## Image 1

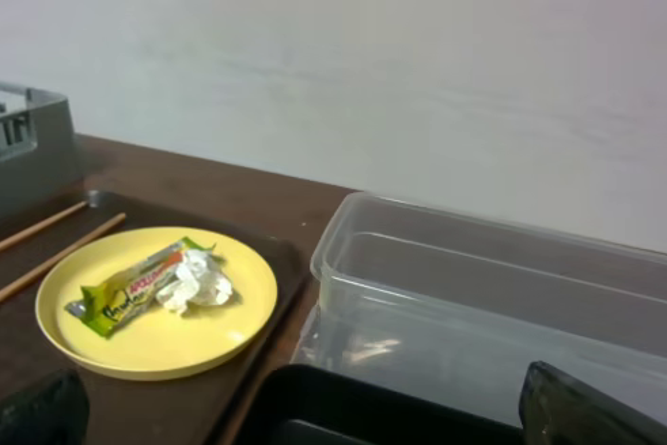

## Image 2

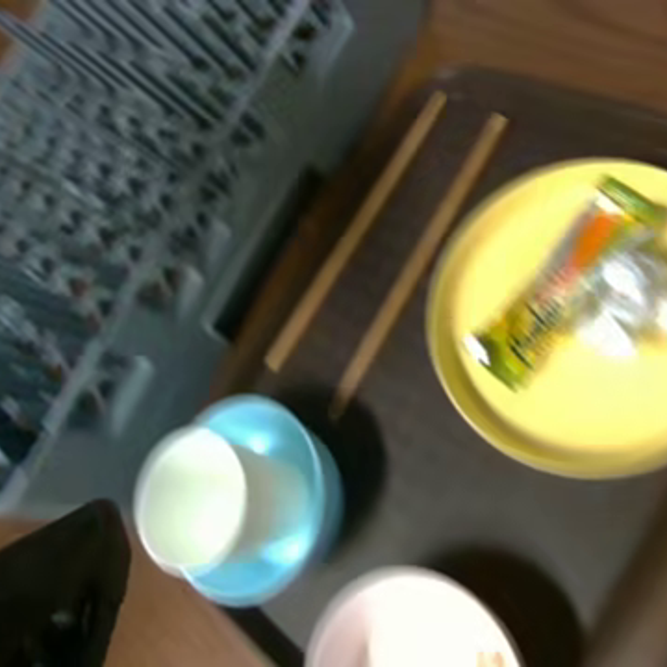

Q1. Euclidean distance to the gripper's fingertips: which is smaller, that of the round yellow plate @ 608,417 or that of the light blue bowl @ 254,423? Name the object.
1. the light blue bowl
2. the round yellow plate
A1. 2

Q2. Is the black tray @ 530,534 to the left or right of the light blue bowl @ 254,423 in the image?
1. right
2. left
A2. 1

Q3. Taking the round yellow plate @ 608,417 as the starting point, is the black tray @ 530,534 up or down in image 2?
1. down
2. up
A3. 1

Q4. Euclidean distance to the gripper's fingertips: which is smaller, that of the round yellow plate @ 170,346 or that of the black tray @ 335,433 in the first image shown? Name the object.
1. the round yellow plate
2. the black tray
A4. 2

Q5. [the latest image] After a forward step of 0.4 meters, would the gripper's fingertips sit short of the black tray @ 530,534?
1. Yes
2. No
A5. 2

